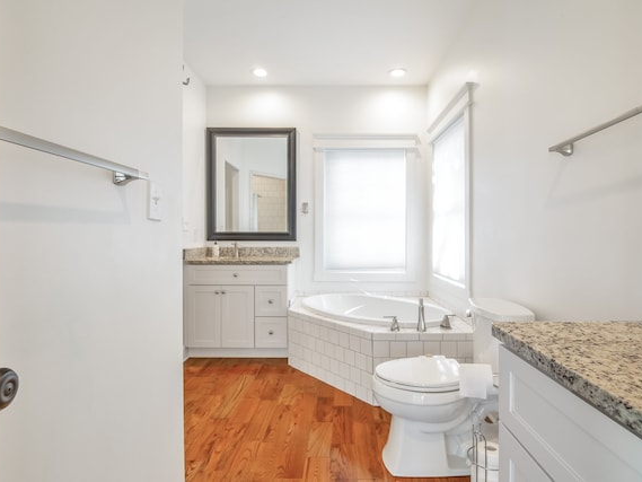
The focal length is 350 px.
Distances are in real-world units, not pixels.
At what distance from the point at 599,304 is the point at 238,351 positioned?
107 inches

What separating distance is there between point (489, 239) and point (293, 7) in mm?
1987

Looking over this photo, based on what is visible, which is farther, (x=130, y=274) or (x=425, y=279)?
(x=425, y=279)

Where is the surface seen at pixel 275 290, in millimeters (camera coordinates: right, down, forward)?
(-403, 441, 3122)

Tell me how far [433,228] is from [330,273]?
1.09m

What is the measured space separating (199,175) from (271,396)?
218cm

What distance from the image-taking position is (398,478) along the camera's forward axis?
5.30 feet

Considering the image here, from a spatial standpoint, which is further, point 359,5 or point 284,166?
point 284,166

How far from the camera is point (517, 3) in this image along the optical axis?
183 centimetres

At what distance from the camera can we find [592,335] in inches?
30.3

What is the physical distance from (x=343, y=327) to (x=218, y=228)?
1768 millimetres

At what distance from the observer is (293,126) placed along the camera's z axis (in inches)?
140

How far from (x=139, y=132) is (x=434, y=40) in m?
2.58

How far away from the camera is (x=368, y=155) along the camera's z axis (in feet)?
11.8

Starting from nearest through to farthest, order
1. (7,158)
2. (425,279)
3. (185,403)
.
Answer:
1. (7,158)
2. (185,403)
3. (425,279)

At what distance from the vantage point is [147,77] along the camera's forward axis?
1.04 meters

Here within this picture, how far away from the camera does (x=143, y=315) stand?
102cm

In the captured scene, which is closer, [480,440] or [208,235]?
[480,440]

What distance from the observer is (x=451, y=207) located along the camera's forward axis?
287cm

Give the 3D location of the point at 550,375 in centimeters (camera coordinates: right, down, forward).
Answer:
(40, 23, 62)

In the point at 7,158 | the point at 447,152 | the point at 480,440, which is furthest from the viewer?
the point at 447,152

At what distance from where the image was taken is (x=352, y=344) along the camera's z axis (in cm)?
247

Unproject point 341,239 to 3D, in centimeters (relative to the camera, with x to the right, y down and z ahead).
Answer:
(20, -1, 361)
